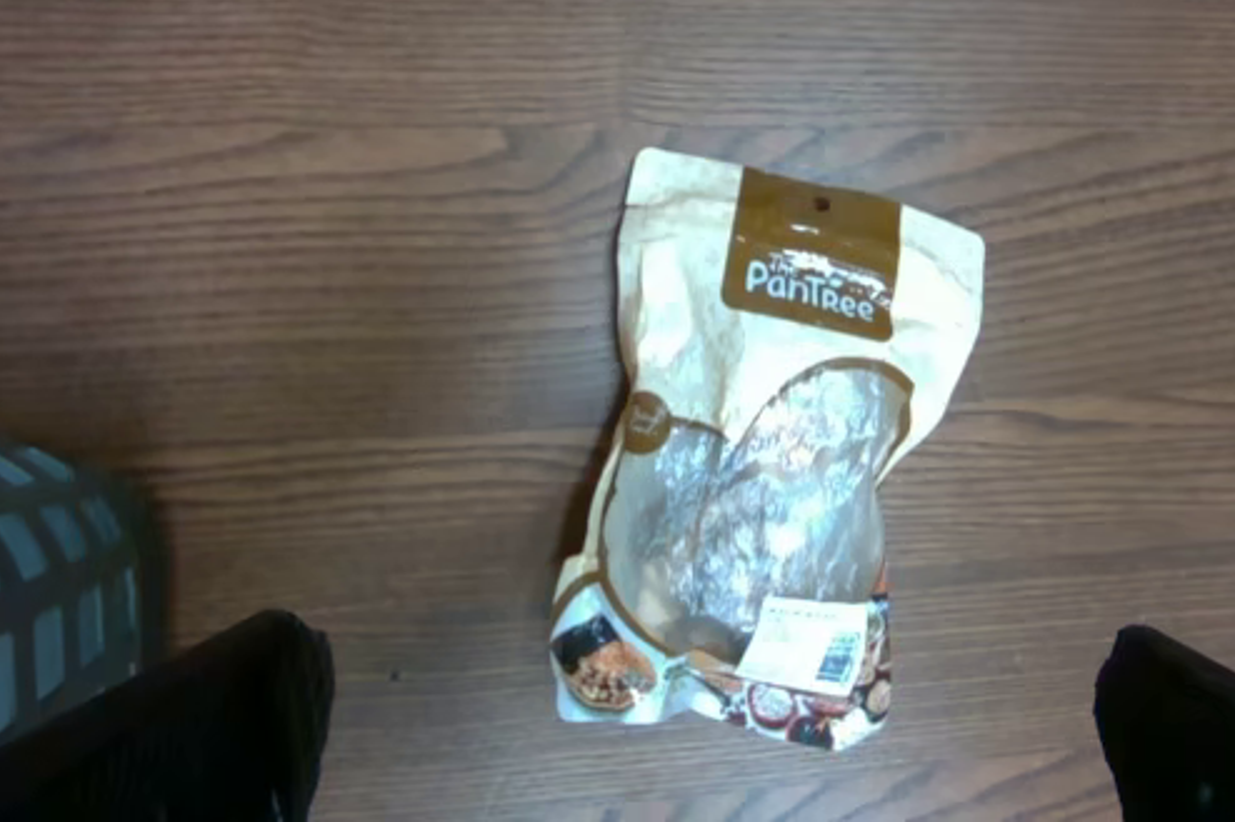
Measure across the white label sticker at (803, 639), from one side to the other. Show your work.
Real span: about 3.4 cm
Edge pixels: (796, 687), (809, 603)
Apparent span = sqrt((809 - 796)^2 + (687 - 603)^2) = 85 px
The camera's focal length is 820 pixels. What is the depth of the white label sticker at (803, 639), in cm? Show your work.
Distance = focal length * real span / apparent span = 820 * 3.4 / 85 = 32.8 cm
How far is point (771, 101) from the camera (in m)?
0.343
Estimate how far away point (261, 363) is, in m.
0.315
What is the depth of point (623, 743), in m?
0.341
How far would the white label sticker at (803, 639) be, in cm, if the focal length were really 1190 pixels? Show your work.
Distance = focal length * real span / apparent span = 1190 * 3.4 / 85 = 47.6 cm
